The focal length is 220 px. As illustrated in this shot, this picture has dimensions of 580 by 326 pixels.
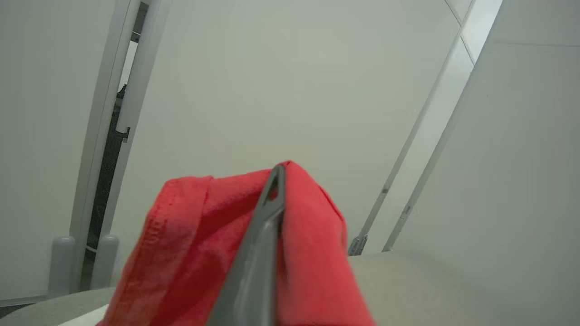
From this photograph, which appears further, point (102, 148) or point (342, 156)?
point (342, 156)

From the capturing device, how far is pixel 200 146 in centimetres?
53.4

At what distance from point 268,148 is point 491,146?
2.551ft

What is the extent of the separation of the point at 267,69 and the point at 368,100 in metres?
0.427

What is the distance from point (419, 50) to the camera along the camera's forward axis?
0.862 meters

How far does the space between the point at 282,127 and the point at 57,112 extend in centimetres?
47.3

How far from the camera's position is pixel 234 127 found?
1.855 feet

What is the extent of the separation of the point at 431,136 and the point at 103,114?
116.1cm

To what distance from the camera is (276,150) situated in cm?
66.7

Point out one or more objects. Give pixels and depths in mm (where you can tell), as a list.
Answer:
- seat (430, 285): 572 mm
- red garment (190, 235)

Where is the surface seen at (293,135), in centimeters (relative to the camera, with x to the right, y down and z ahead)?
(1.7, -8.1, 67.9)

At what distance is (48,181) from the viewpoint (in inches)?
15.58

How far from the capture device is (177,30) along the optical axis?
420 millimetres

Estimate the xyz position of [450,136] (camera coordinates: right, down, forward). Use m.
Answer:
(0.627, -0.101, 0.839)

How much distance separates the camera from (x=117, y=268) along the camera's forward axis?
531 mm

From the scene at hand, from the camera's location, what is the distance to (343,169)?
892 millimetres

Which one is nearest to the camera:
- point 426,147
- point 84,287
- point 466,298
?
point 84,287
